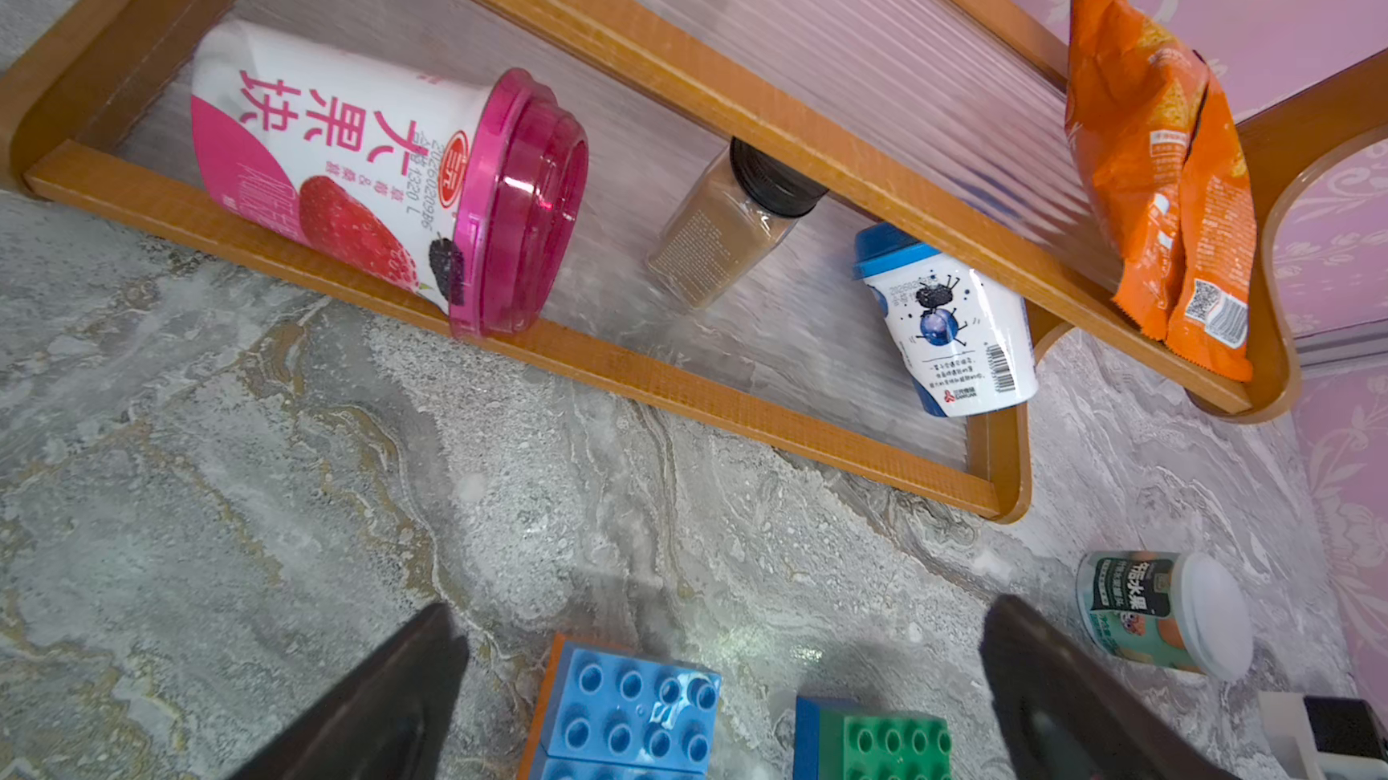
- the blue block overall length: 6.5 centimetres
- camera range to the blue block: 20.4 centimetres
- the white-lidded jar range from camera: 34.0 centimetres
